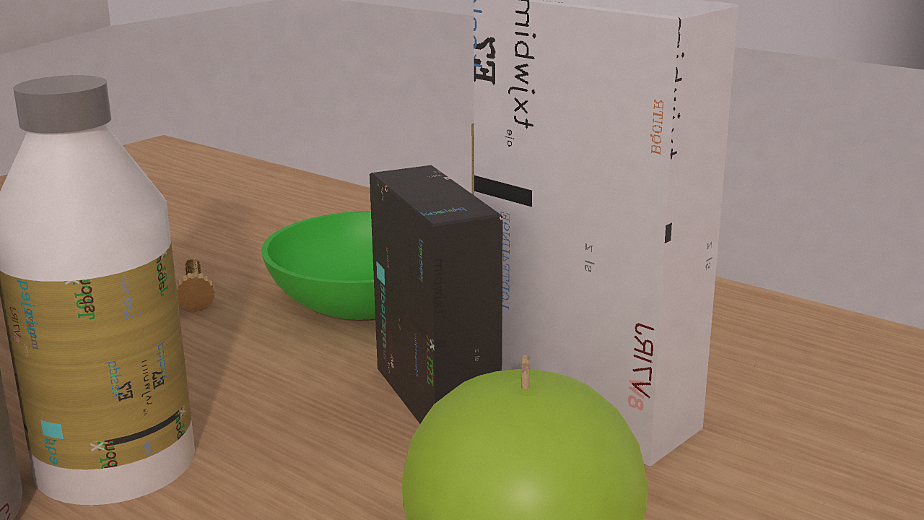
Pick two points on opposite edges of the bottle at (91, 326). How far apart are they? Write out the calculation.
Real size ~ 15.3 cm
Edge pixels: (63, 76), (112, 502)
Size in the image = sqrt((112 - 63)**2 + (502 - 76)**2) = 429 px
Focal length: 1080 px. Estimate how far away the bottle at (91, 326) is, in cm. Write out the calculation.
Distance = focal length * real size / size in the image = 1080 * 15.3 / 429 = 38.5 cm
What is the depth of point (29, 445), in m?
0.399
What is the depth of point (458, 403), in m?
0.327
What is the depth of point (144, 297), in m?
0.378
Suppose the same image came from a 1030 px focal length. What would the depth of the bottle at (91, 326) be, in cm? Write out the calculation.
Distance = focal length * real size / size in the image = 1030 * 15.3 / 429 = 36.7 cm
